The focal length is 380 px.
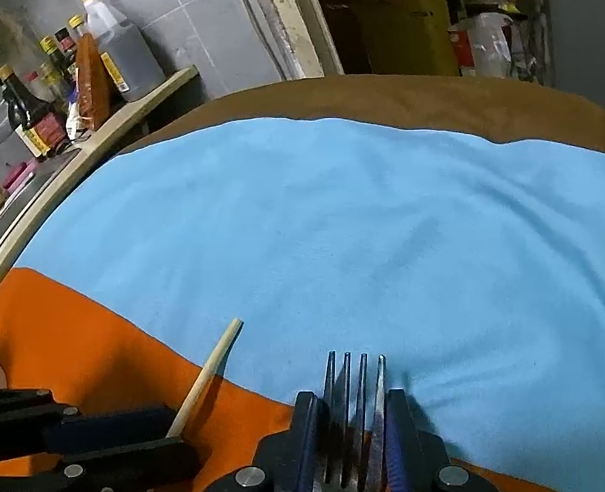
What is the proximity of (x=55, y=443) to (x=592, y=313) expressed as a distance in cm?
20.8

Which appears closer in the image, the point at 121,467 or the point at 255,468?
the point at 255,468

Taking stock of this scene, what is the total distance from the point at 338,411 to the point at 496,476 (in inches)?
2.16

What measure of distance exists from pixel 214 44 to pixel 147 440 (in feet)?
2.11

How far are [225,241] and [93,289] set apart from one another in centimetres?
10.4

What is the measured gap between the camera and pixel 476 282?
0.407ft

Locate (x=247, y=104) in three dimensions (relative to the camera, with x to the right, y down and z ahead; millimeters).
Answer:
(-44, -111, 283)

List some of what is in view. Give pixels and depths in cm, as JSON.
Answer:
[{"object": "chopstick", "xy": [212, 371], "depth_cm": 14.5}, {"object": "metal fork", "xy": [352, 446], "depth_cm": 10.6}]

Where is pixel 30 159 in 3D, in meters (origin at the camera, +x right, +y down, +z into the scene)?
(-0.725, -0.257, 0.813)

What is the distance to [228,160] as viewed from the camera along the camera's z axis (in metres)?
0.23

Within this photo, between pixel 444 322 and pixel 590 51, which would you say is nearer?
pixel 444 322

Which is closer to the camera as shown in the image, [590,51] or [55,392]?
[55,392]

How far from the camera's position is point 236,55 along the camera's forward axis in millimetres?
597

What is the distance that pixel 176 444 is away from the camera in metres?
0.12

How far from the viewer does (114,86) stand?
2.137ft

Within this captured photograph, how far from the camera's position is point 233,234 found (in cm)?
18.9

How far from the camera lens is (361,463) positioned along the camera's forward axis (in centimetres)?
10.2

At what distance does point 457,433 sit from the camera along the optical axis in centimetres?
9.8
